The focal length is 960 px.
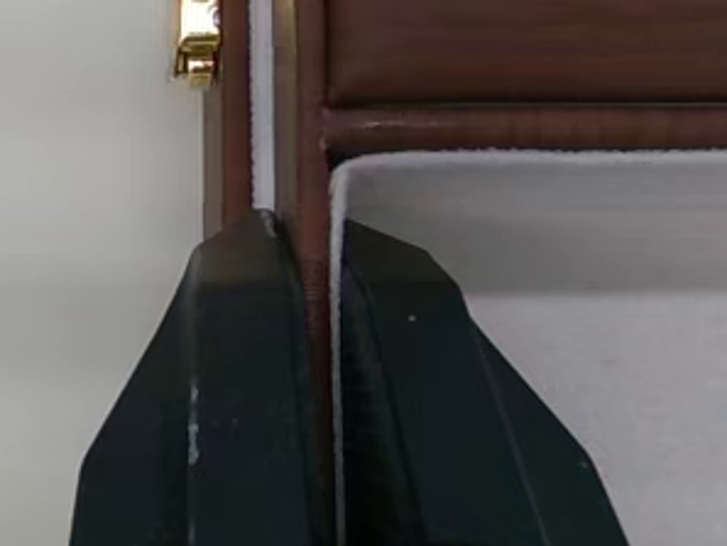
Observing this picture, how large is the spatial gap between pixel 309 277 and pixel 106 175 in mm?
94

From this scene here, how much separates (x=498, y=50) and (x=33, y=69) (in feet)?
0.346

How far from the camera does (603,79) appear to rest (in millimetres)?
83

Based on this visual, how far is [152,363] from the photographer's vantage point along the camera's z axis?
0.231 ft

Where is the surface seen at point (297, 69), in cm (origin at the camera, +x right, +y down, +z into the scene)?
(-0.5, -1.6, 7.6)

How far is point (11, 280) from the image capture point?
0.155 m

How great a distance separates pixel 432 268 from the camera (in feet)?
0.262

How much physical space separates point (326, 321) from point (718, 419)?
0.194 ft

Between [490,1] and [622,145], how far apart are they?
0.053ft

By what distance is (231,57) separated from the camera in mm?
111

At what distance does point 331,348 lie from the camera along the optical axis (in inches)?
3.04

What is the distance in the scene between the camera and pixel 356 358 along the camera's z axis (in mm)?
74

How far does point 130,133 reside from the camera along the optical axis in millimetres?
161

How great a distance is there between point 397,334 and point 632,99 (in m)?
0.030

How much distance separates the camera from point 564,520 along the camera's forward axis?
65 mm

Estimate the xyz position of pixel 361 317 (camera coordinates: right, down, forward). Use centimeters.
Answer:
(0.0, 0.3, 7.4)

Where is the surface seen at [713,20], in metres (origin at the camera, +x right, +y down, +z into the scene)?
(0.030, -0.022, 0.086)

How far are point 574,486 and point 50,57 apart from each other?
126 millimetres
